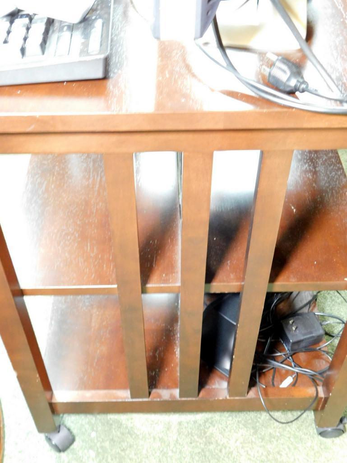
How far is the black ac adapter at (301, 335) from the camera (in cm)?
91.7
